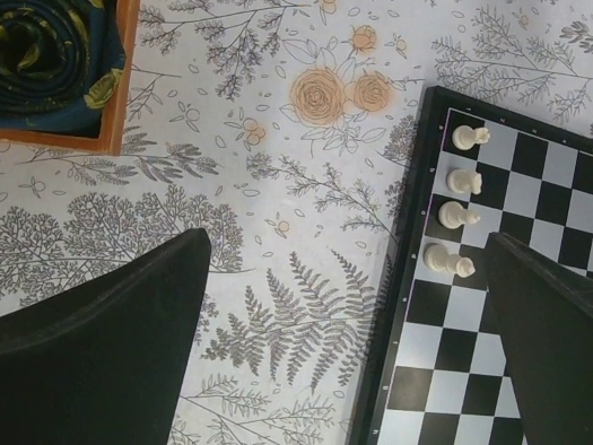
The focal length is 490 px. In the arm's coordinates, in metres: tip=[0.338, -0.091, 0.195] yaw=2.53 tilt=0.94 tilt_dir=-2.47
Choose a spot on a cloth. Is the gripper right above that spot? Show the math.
Cloth: at (9, 42)
Spot straight below the gripper: (250, 211)
Gap right in the image ≈ -0.129 m
Gap up in the image ≈ 0.089 m
Image right, in the arm's axes = (cos(yaw), sin(yaw)) = (cos(2.53), sin(2.53)) = (-0.819, 0.574)
Image up, in the arm's axes = (-sin(yaw), cos(yaw)) = (-0.574, -0.819)
Move = gap right × image right + gap up × image up = -0.129 × (-0.819, 0.574) + 0.089 × (-0.574, -0.819) = (0.055, -0.147) m
Goal = tip + move = (0.338, -0.091) + (0.055, -0.147) = (0.393, -0.238) m
Distance to move = √(0.055² + (-0.147)²) = 0.157 m
Lined up (within 0.02 m)? 0.157 ≥ 0.02, so no
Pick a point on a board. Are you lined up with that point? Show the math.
Board: at (555, 198)
Spot straight below the gripper: (250, 211)
Gap right in the image ≈ 0.241 m
Gap up in the image ≈ 0.008 m
Image right, in the arm's axes = (cos(yaw), sin(yaw)) = (cos(2.53), sin(2.53)) = (-0.819, 0.574)
Image up, in the arm's axes = (-sin(yaw), cos(yaw)) = (-0.574, -0.819)
Move = gap right × image right + gap up × image up = 0.241 × (-0.819, 0.574) + 0.008 × (-0.574, -0.819) = (-0.202, 0.132) m
Goal = tip + move = (0.338, -0.091) + (-0.202, 0.132) = (0.136, 0.041) m
Distance to move = √((-0.202)² + 0.132²) = 0.241 m
Lined up (within 0.02 m)? 0.241 ≥ 0.02, so no
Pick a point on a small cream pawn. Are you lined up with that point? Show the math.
Small cream pawn: at (468, 136)
Spot straight below the gripper: (250, 211)
Gap right in the image ≈ 0.152 m
Gap up in the image ≈ 0.054 m
Image right, in the arm's axes = (cos(yaw), sin(yaw)) = (cos(2.53), sin(2.53)) = (-0.819, 0.574)
Image up, in the arm's axes = (-sin(yaw), cos(yaw)) = (-0.574, -0.819)
Move = gap right × image right + gap up × image up = 0.152 × (-0.819, 0.574) + 0.054 × (-0.574, -0.819) = (-0.155, 0.043) m
Goal = tip + move = (0.338, -0.091) + (-0.155, 0.043) = (0.183, -0.048) m
Distance to move = √((-0.155)² + 0.043²) = 0.161 m
Lined up (within 0.02 m)? 0.161 ≥ 0.02, so no
